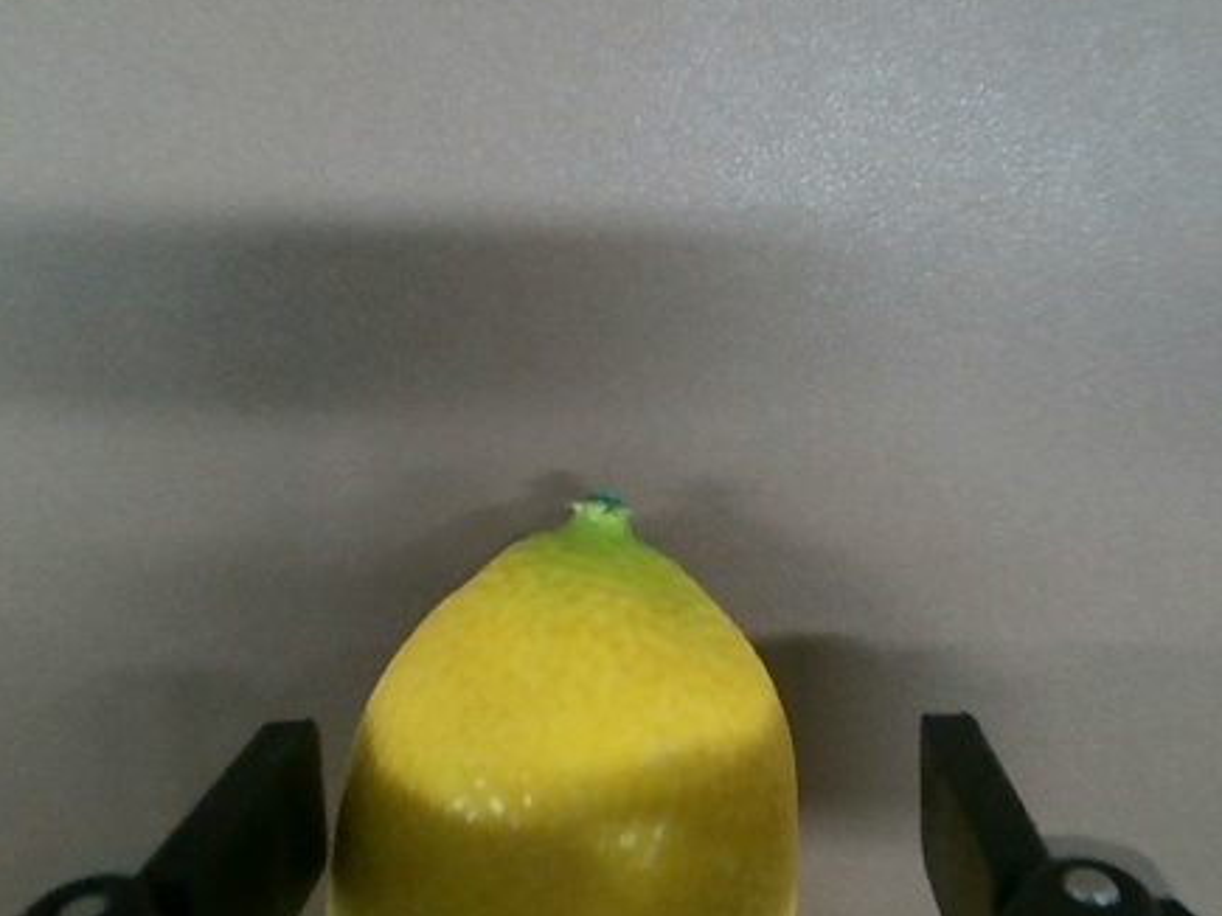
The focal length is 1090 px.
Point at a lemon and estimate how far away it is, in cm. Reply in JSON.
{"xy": [566, 810], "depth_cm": 12.2}
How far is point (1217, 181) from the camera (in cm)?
16.8
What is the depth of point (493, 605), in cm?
14.1
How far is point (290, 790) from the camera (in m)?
0.139
